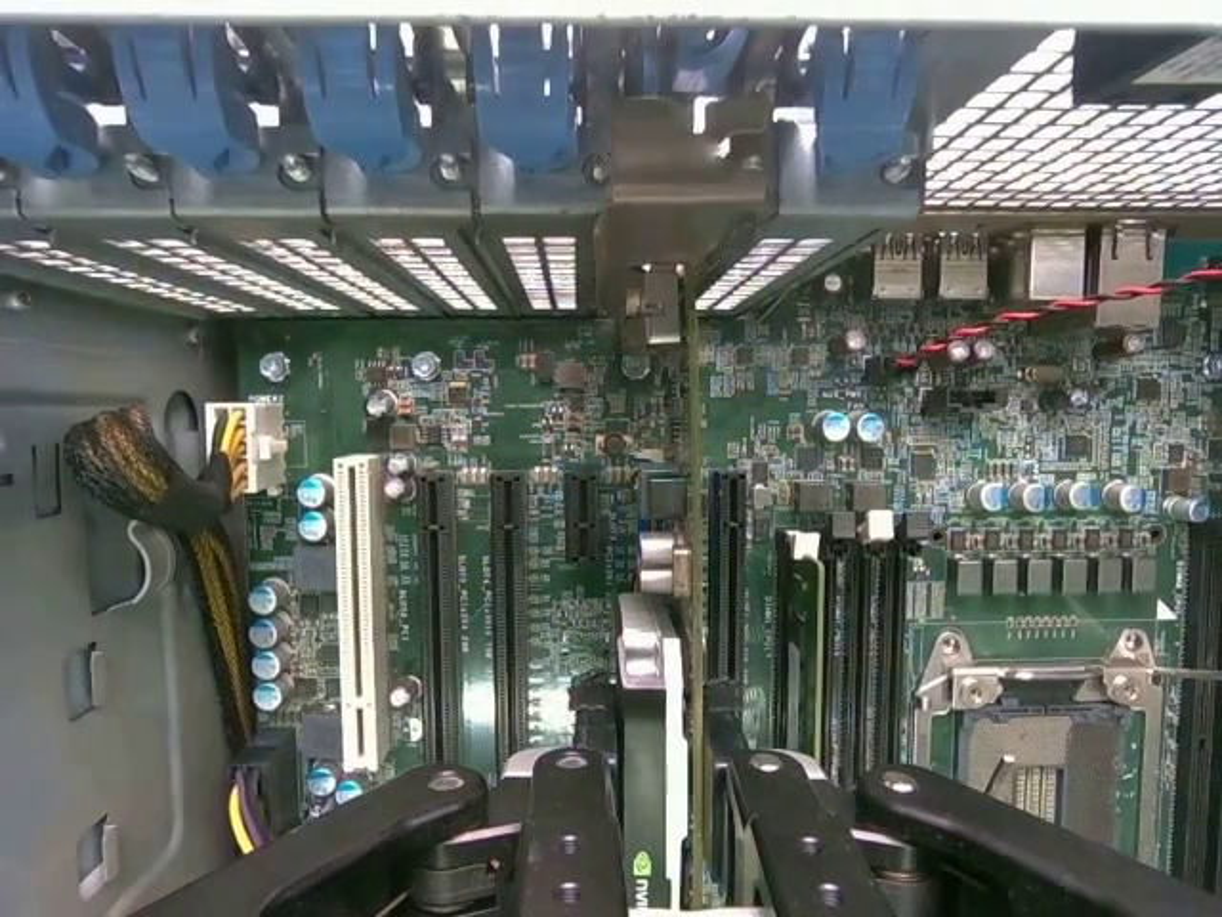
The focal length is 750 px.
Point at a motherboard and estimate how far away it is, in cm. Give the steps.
Location: (944, 545)
Edge pixels: (249, 522), (1187, 579)
Span in pixels = √((1187 - 249)² + (579 - 522)²) = 940 px
True span ≈ 27.3 cm
Distance from the camera = focal length · true span / span in pixels = 750 · 27.3 / 940 = 21.8 cm
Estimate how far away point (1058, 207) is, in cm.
17.3
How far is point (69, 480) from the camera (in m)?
0.149
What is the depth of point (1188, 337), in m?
0.216
